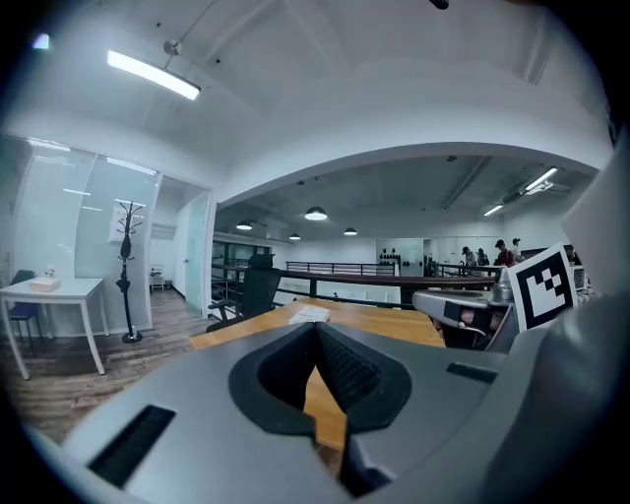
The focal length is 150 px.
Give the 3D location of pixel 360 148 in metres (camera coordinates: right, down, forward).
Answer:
(0.482, -1.109, 1.404)

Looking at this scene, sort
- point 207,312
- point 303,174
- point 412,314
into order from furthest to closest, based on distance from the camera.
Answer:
point 207,312, point 303,174, point 412,314

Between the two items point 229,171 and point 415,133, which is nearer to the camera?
point 415,133

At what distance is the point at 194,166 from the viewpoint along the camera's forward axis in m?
2.13

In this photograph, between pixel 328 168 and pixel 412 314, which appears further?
pixel 328 168

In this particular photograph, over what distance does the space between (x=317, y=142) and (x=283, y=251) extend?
6824 mm

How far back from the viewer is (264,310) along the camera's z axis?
1466 millimetres

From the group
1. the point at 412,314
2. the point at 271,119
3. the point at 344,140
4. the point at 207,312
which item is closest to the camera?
the point at 412,314

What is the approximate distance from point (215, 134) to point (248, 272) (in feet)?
10.03

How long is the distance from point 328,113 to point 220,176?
2.41 meters

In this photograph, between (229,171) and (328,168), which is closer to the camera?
(328,168)

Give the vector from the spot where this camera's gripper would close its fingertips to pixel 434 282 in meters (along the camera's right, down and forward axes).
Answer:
(0.966, 0.212, 0.919)

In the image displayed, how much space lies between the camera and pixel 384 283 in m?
1.21

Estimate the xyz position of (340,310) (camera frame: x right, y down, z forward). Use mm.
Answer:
(174, 447, 1045)

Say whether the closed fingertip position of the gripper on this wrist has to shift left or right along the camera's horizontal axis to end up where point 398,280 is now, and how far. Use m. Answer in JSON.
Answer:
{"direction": "right", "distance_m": 0.695}

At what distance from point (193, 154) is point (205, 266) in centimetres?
218.3

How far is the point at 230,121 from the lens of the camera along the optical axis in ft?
7.16

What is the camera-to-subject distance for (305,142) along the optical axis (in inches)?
69.06

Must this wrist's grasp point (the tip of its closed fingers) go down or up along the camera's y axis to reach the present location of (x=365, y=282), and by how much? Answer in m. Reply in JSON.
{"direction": "down", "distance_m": 0.234}

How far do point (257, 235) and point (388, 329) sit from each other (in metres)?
6.46

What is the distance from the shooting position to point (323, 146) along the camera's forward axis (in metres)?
1.62

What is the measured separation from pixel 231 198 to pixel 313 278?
2.19 meters

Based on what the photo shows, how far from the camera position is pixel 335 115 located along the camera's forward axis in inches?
61.89

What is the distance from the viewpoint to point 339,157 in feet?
4.96

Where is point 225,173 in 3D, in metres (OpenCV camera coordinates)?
(-1.939, -1.637, 2.711)

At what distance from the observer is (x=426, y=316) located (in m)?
0.87

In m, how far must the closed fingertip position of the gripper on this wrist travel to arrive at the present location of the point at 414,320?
1.05
